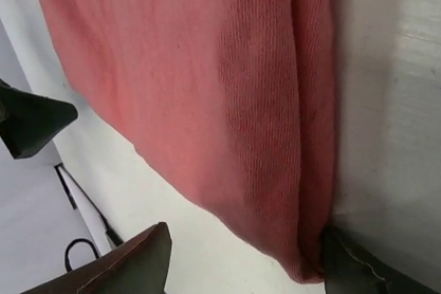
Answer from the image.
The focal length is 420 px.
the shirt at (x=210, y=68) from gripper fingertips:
62 mm.
